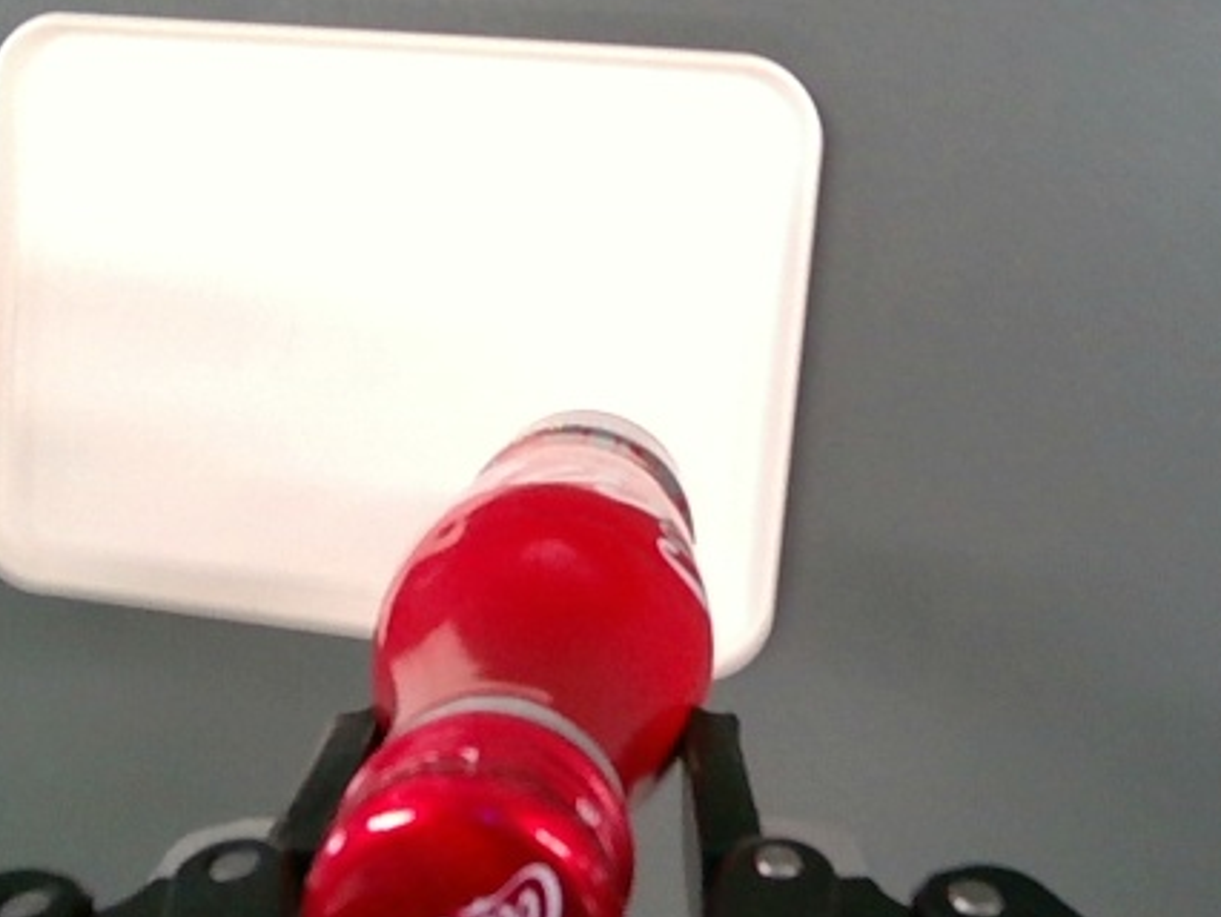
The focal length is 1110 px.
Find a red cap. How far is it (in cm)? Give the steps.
Position in the image: (465, 904)
Edges: (308, 891), (626, 891)
Span in the image = 626 - 308 = 318 px
Actual span ~ 3.0 cm
Distance from the camera = focal length * actual span / span in the image = 1110 * 3.0 / 318 = 10.5 cm
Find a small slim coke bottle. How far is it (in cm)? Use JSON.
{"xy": [540, 649], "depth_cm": 13.9}
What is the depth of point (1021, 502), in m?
0.47
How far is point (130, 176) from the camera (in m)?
0.51
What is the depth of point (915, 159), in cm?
46.8
